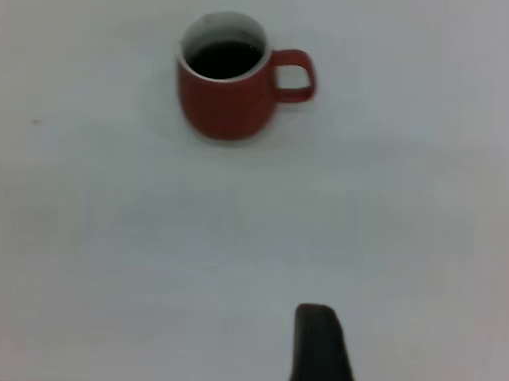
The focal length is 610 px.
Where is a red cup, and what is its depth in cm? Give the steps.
Pixel: (228, 89)
Edge pixels: (202, 17), (268, 120)
Size in pixels = √((268 − 202)² + (120 − 17)²) = 122 px
True size ≈ 10.9 cm
Distance from the camera = focal length × true size ÷ size in pixels = 610 × 10.9 ÷ 122 = 54.5 cm
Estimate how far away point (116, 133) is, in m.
0.570
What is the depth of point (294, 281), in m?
0.494
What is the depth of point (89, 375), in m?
0.466
